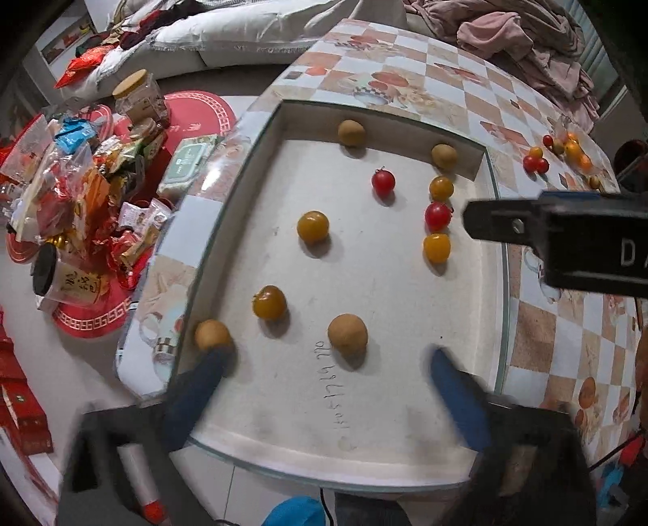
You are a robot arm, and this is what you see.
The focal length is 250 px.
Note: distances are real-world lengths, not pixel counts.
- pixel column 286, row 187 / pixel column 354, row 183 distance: 5.8 centimeters
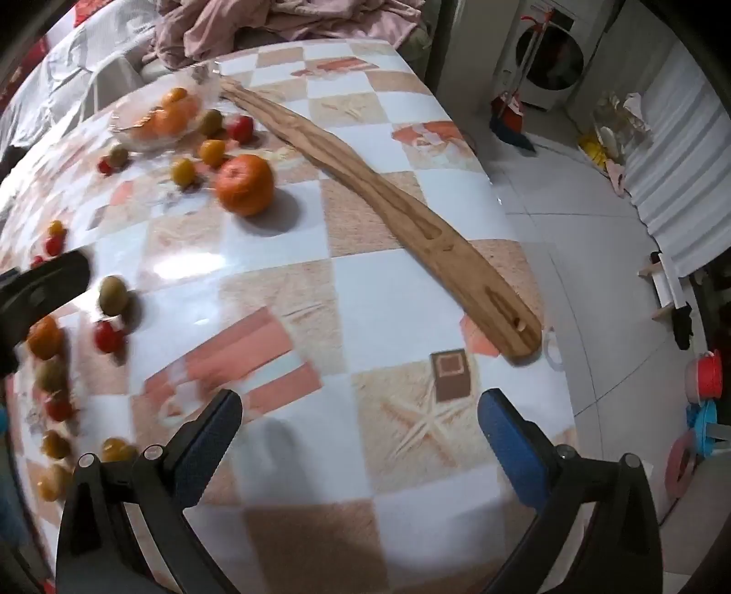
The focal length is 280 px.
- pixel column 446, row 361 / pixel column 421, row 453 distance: 4.8 centimeters
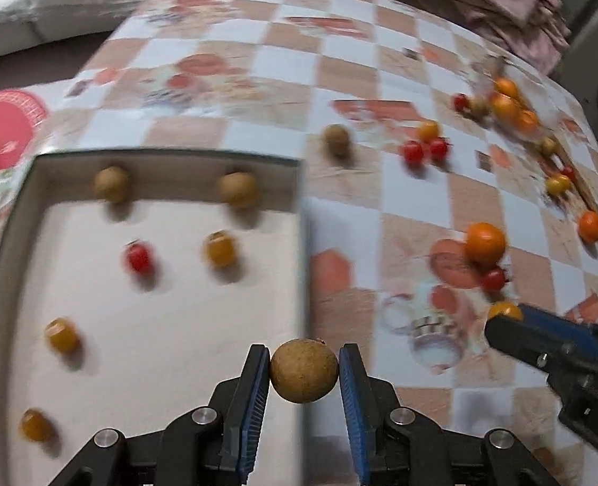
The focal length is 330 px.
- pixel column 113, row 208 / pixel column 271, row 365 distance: 17.3 centimeters
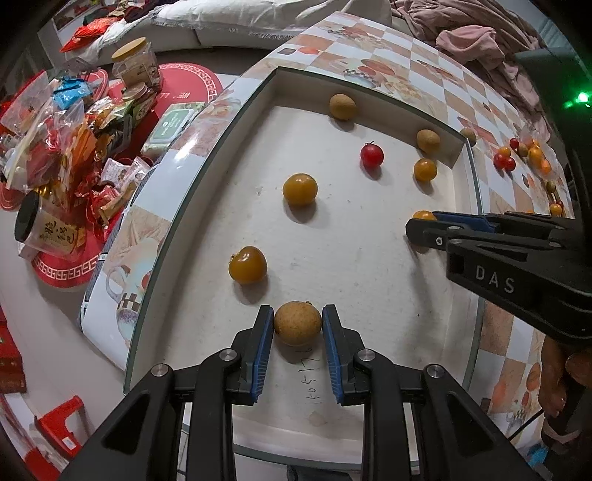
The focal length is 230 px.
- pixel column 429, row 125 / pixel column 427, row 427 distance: 24.2 centimeters
